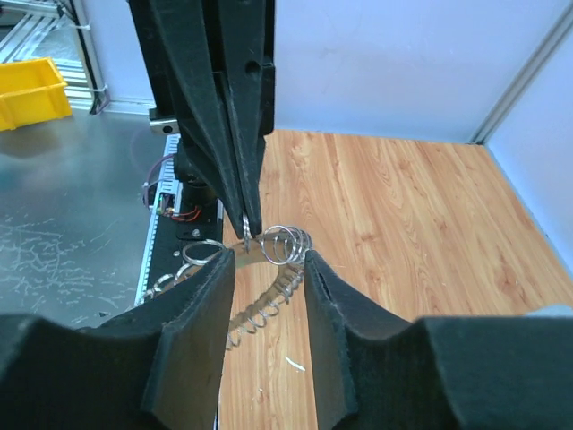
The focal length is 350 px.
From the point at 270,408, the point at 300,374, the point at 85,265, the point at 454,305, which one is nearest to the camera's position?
the point at 270,408

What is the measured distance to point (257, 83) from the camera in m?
0.17

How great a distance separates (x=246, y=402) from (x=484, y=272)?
0.51 m

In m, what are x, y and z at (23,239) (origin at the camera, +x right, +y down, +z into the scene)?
(-0.427, 0.044, 0.566)

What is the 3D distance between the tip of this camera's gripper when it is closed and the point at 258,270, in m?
0.47

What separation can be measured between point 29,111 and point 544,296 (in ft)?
3.58

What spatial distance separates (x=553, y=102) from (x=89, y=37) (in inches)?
40.43

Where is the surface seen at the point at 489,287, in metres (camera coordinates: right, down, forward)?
(0.394, 0.143, 0.662)

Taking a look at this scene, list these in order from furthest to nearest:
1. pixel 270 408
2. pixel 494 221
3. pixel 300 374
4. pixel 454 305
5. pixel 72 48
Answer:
pixel 72 48 → pixel 494 221 → pixel 454 305 → pixel 300 374 → pixel 270 408

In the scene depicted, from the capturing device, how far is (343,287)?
101 millimetres

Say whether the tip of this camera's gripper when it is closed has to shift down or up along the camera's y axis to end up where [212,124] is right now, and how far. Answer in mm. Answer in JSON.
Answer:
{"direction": "up", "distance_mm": 62}

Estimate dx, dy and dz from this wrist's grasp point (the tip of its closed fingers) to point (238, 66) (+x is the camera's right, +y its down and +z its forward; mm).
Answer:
(-15, -89, 16)

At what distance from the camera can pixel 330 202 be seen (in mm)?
735

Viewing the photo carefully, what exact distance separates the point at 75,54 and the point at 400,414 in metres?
1.14

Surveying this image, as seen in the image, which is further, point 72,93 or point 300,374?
point 72,93

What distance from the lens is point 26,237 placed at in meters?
0.57

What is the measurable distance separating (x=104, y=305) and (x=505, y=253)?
764 mm

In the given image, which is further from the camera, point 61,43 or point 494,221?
point 61,43

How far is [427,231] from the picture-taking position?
2.385ft

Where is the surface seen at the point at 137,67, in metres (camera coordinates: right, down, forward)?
(-0.328, -0.325, 0.774)

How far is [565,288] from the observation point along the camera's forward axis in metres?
0.69

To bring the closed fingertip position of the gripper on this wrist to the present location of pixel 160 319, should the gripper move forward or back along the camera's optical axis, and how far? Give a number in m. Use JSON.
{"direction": "back", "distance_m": 0.073}

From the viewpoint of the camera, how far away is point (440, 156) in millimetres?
903

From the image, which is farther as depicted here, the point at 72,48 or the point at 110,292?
the point at 72,48

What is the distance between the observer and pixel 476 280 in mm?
667

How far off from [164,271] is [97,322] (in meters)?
0.12

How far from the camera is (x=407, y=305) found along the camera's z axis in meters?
0.61
